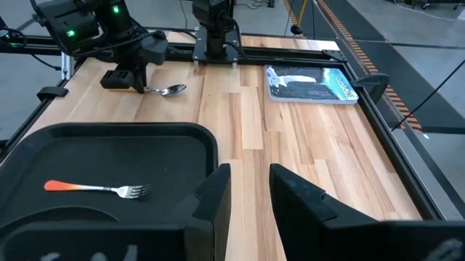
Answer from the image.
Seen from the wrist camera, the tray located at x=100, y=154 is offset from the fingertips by 24.8 cm left.
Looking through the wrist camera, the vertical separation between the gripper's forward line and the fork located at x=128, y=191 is 16.6 cm down.
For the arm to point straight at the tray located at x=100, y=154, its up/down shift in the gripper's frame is 13.2 cm down.
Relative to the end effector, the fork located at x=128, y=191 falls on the left.
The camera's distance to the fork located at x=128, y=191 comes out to 37.6 cm.
